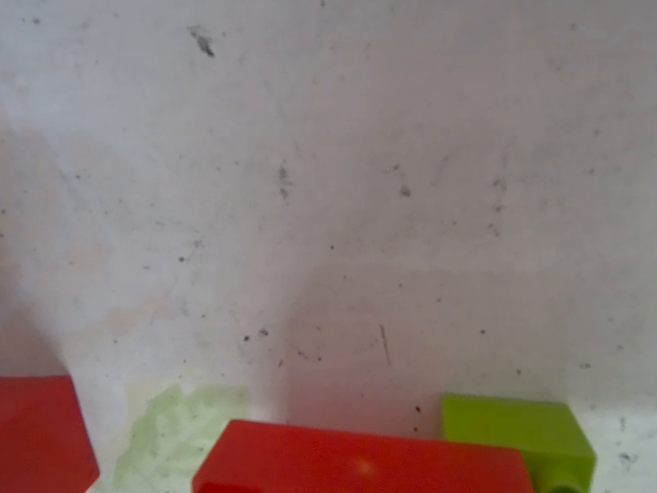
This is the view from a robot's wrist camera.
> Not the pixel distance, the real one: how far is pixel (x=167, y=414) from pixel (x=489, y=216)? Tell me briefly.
Just about 9.0 centimeters.
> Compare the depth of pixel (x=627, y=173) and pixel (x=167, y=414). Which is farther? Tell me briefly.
Pixel (x=167, y=414) is further.
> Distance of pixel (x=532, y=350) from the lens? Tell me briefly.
Its depth is about 9.3 centimeters.
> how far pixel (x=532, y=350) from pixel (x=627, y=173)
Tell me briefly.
Straight line: 3.8 centimeters.
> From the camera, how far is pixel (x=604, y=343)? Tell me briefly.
Pixel (x=604, y=343) sits about 9.0 centimeters away.
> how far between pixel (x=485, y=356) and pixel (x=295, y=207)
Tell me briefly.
roughly 5.1 centimeters
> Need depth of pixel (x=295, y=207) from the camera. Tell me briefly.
Roughly 9.5 centimeters from the viewpoint.
